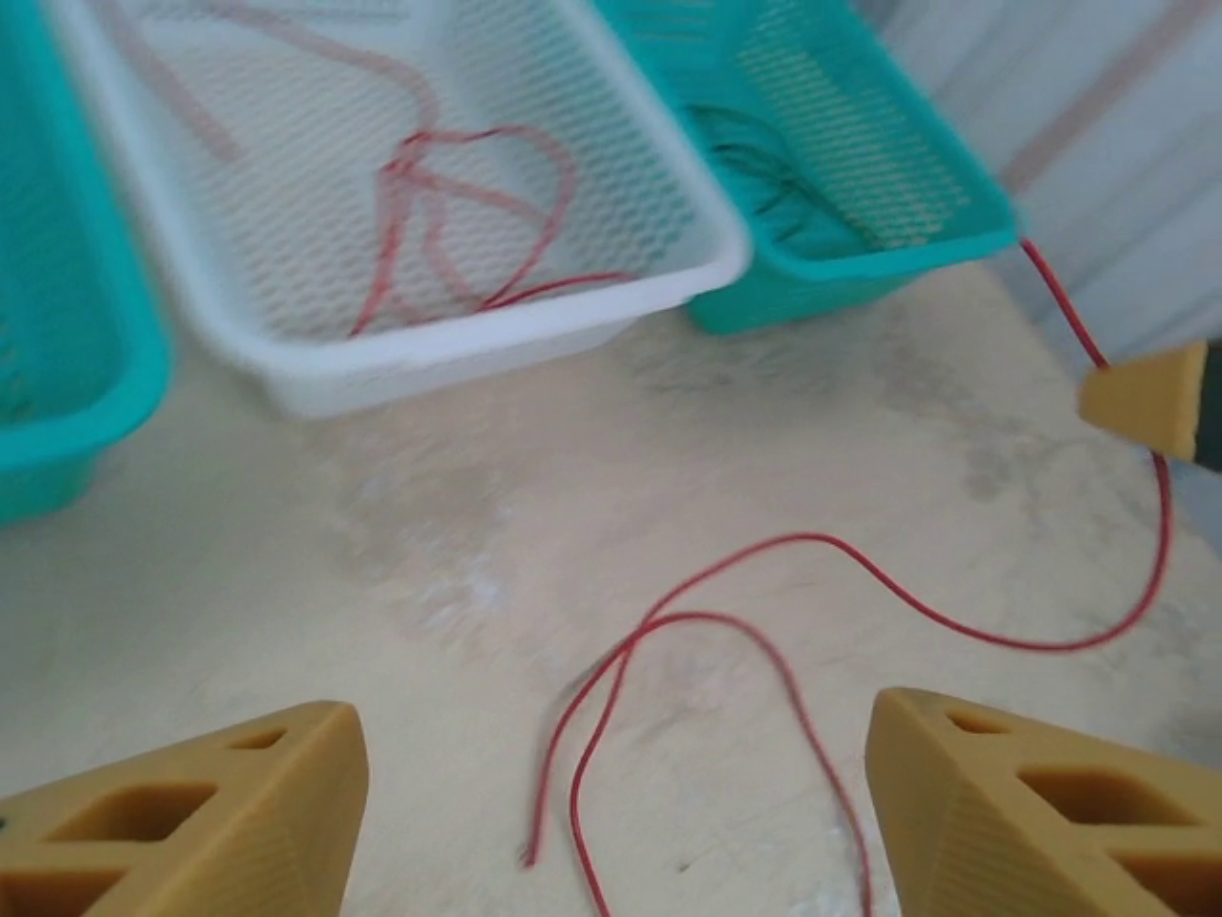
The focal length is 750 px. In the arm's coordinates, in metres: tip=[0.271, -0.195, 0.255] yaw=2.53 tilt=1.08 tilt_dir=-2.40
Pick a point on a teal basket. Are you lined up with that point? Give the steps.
Teal basket: at (83, 342)
Going straight down, the gripper lands at: (370, 863)
Offset right in the image ≈ -0.142 m
Offset up in the image ≈ 0.161 m
Image right, in the arm's axes = (cos(yaw), sin(yaw)) = (cos(2.53), sin(2.53)) = (-0.819, 0.574)
Image up, in the arm's axes = (-sin(yaw), cos(yaw)) = (-0.574, -0.819)
Move = offset right × image right + offset up × image up = -0.142 × (-0.819, 0.574) + 0.161 × (-0.574, -0.819) = (0.024, -0.213) m
Goal = tip + move = (0.271, -0.195) + (0.024, -0.213) = (0.295, -0.408) m
Length of the move = √(0.024² + (-0.213)²) = 0.214 m
Lined up (within 0.02 m)? 0.214 ≥ 0.02, so no
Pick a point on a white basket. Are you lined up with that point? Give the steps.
White basket: at (264, 237)
Going straight down, the gripper lands at: (370, 863)
Offset right in the image ≈ -0.109 m
Offset up in the image ≈ 0.288 m
Image right, in the arm's axes = (cos(yaw), sin(yaw)) = (cos(2.53), sin(2.53)) = (-0.819, 0.574)
Image up, in the arm's axes = (-sin(yaw), cos(yaw)) = (-0.574, -0.819)
Move = offset right × image right + offset up × image up = -0.109 × (-0.819, 0.574) + 0.288 × (-0.574, -0.819) = (-0.076, -0.298) m
Goal = tip + move = (0.271, -0.195) + (-0.076, -0.298) = (0.195, -0.493) m
Length of the move = √((-0.076)² + (-0.298)²) = 0.308 m
Lined up (within 0.02 m)? 0.308 ≥ 0.02, so no
